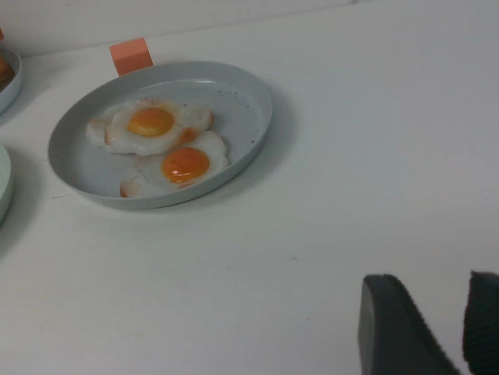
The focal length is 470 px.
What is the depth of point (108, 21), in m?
0.55
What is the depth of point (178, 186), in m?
0.35
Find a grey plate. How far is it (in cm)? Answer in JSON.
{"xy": [216, 85], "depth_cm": 44.8}
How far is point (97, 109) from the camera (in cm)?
43.8
